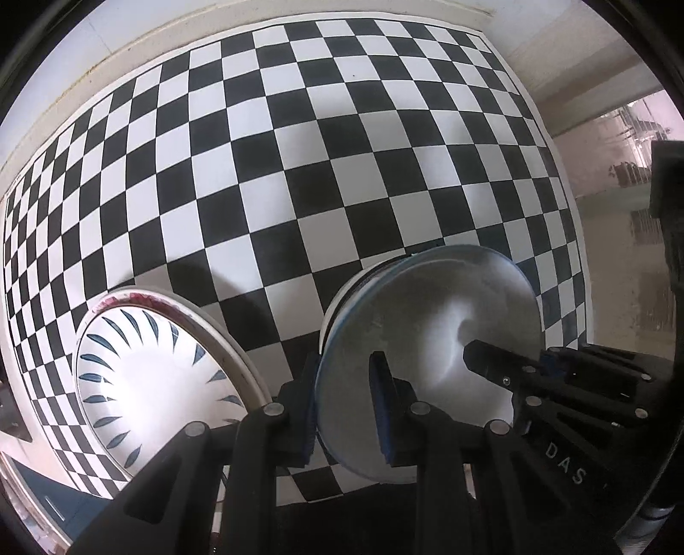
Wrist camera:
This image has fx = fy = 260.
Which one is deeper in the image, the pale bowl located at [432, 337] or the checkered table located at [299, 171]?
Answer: the checkered table
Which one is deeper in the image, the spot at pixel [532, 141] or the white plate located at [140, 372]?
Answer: the spot at pixel [532, 141]
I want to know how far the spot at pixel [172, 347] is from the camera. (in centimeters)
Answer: 14.8 centimeters
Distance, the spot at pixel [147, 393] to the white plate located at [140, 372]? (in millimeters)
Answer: 19 millimeters
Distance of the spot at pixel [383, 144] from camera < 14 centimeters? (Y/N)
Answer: N
